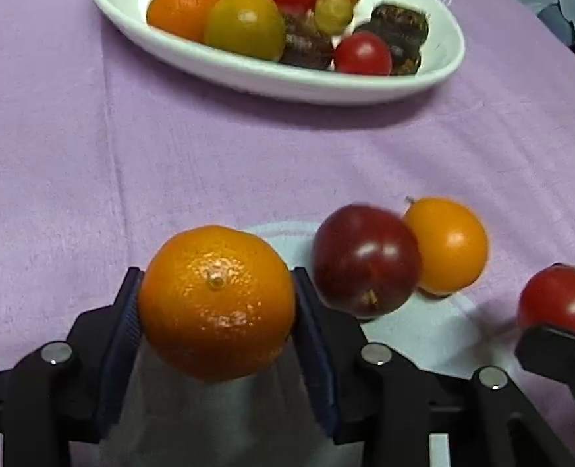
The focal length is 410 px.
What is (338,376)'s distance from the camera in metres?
0.081

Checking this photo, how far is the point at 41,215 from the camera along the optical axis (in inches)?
5.20

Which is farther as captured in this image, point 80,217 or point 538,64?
point 538,64

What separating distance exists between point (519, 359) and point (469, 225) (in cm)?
5.6

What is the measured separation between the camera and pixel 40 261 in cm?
12.4

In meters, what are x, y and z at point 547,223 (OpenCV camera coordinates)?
(0.151, 0.000, 0.200)

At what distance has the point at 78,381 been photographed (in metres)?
0.070

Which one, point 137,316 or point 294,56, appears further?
point 294,56

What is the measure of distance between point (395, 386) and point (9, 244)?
133 millimetres

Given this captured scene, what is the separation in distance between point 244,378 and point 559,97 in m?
0.338

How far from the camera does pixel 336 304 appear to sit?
127mm

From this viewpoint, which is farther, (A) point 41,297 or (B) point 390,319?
(B) point 390,319

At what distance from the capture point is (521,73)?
286 mm

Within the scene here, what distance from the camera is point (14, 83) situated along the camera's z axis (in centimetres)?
16.0

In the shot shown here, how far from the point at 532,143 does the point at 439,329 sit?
0.546 feet

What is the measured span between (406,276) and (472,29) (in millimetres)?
295

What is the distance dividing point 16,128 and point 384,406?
17.7 cm

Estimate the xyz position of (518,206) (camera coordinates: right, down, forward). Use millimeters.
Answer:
(131, -10, 201)

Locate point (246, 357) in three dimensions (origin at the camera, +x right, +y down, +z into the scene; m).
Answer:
(-0.009, 0.031, 0.098)

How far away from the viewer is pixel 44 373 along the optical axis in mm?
66

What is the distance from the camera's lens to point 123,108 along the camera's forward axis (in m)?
0.169

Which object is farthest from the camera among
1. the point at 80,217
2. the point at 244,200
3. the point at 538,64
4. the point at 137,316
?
the point at 538,64

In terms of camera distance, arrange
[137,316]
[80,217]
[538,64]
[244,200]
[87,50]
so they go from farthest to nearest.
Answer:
[538,64]
[87,50]
[244,200]
[80,217]
[137,316]
